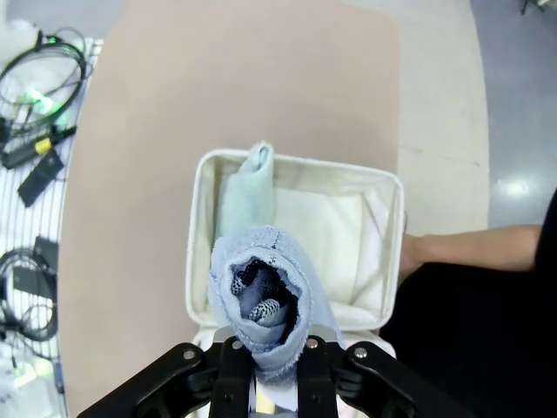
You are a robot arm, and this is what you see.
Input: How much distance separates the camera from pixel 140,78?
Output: 50.4 cm
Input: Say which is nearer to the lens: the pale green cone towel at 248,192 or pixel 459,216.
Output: The pale green cone towel at 248,192
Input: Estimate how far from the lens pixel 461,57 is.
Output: 156.2 cm
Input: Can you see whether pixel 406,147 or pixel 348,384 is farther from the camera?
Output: Pixel 406,147
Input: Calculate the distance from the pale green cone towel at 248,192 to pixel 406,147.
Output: 134.6 cm
